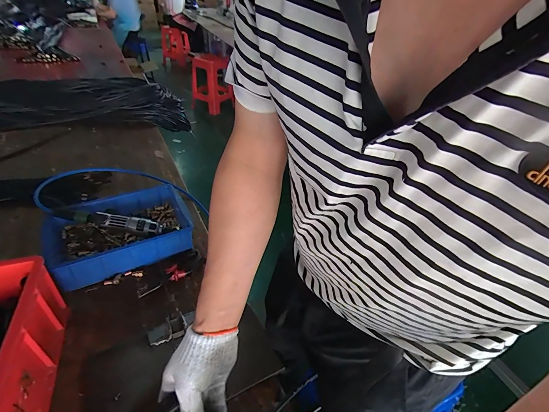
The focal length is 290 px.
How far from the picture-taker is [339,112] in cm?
22.4

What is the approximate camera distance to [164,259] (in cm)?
68.3

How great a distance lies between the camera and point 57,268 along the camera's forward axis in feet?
1.767

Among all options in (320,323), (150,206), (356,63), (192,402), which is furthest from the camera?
(150,206)

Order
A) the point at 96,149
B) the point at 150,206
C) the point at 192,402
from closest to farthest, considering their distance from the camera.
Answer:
the point at 192,402
the point at 150,206
the point at 96,149

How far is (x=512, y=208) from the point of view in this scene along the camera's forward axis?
15.9 cm

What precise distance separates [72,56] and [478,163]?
2670mm

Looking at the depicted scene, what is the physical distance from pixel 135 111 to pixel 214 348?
116.4 centimetres

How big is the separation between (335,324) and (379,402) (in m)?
0.122

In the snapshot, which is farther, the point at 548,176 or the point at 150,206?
the point at 150,206

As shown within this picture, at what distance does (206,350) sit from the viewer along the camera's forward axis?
14.75 inches

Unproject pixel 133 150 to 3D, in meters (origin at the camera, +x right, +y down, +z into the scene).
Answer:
(-0.529, -0.210, 1.104)

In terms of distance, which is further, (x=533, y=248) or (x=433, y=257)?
(x=433, y=257)

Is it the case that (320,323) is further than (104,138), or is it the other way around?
(104,138)

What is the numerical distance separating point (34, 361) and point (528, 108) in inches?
25.10

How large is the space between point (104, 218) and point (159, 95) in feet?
3.027

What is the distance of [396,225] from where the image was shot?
0.223 meters

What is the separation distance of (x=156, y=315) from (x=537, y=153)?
62.5 cm

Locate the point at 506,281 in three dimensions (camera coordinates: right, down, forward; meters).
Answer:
(0.142, 0.046, 0.179)

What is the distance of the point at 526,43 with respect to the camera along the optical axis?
125 mm

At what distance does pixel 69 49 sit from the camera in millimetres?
2152

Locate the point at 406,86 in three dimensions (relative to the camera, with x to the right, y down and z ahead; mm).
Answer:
(87, -79, 194)

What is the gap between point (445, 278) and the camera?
0.691 feet
